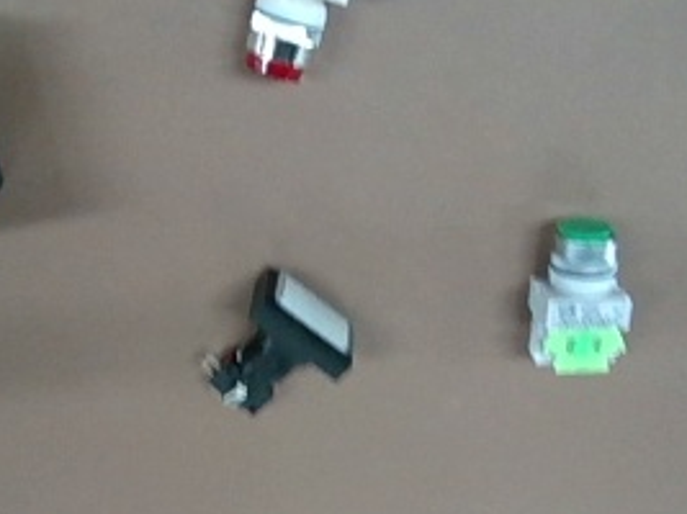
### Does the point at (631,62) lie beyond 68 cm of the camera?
No.

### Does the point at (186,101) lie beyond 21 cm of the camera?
Yes.

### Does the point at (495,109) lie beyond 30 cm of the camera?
Yes.

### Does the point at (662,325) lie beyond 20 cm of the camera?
Yes.

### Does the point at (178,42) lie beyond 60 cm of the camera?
No.

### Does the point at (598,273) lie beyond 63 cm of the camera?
No.

